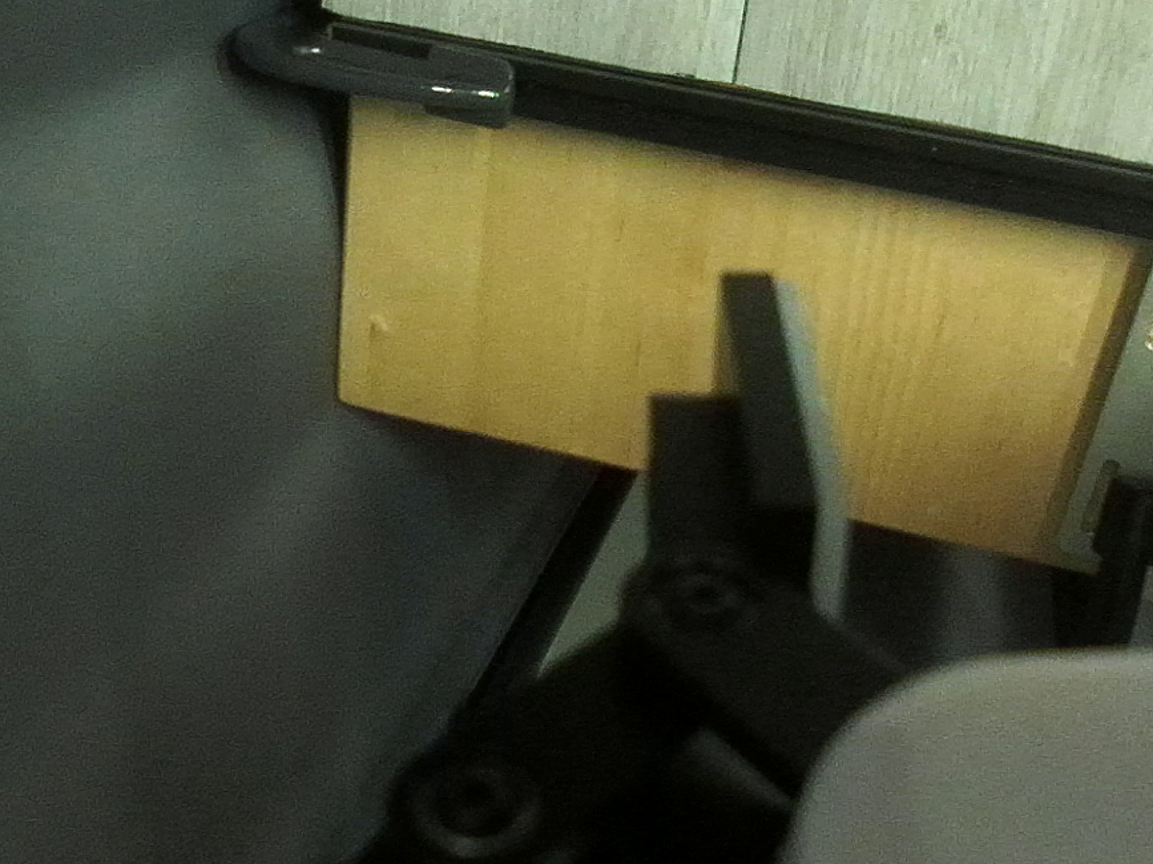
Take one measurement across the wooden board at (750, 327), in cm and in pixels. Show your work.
Real span: about 28.9 cm
Edge pixels: (347, 239), (1094, 402)
Span in the image = sqrt((1094 - 347)^2 + (402 - 239)^2) = 765 px
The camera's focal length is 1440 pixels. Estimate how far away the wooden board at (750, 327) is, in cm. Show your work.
Distance = focal length * real span / span in the image = 1440 * 28.9 / 765 = 54.4 cm
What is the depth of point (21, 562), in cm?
43.5
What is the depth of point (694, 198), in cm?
52.3
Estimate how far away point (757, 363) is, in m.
0.126
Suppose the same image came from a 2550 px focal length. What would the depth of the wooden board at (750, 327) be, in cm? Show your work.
Distance = focal length * real span / span in the image = 2550 * 28.9 / 765 = 96.3 cm
